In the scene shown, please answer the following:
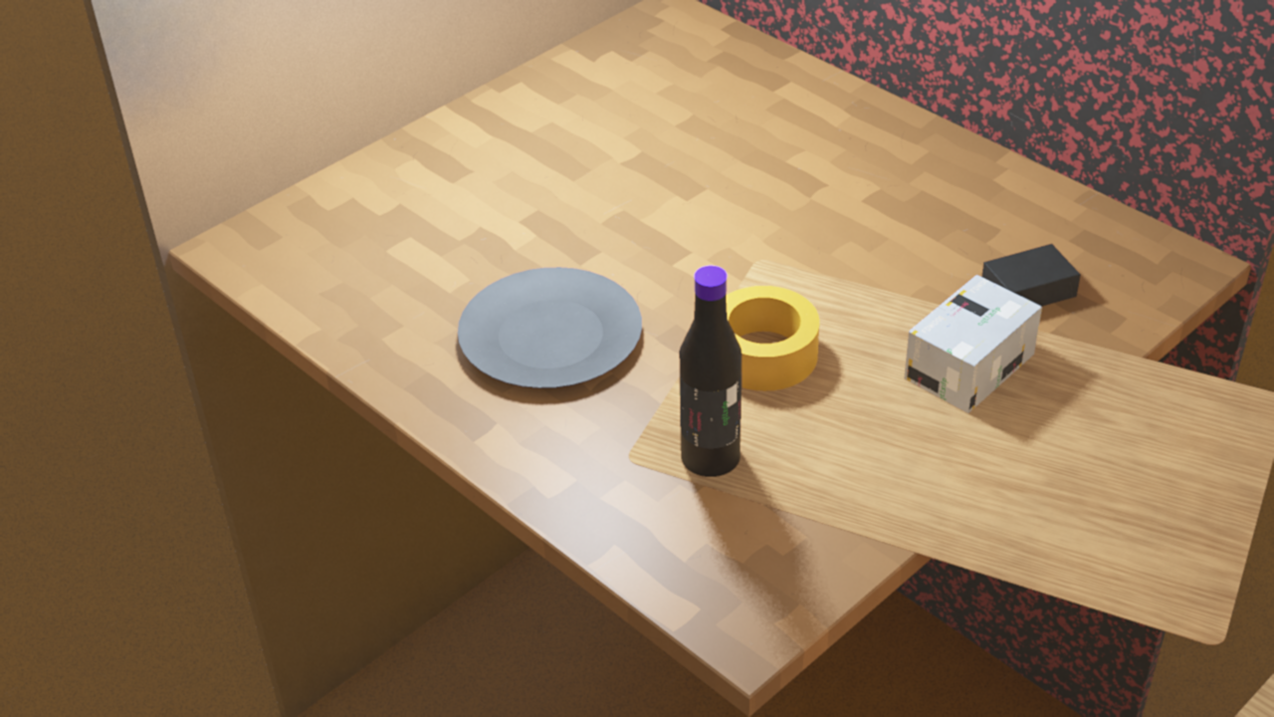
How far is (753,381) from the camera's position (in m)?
1.761

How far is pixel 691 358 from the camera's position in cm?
158.8

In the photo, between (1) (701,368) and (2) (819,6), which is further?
(2) (819,6)

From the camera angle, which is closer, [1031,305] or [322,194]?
[1031,305]

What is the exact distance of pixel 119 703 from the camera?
102.47 inches

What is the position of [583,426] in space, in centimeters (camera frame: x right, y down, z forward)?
(-5.4, 7.0, 173.7)

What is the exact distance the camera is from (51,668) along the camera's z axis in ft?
8.717

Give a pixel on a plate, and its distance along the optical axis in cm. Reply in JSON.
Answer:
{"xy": [549, 327], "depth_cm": 184.9}

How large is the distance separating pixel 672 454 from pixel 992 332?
1.147 feet

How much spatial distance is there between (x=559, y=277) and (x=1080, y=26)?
2.132ft

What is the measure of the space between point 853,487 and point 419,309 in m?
0.536

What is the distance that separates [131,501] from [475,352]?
52.80 inches

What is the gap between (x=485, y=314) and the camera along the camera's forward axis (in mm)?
1857

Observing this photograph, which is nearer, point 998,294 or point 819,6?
point 998,294

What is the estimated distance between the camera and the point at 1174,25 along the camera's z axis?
5.967 feet

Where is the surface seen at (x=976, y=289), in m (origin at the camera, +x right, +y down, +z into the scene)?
(0.356, -0.072, 1.778)

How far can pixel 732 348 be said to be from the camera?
158.6 centimetres

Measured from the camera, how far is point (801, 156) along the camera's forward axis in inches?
81.97
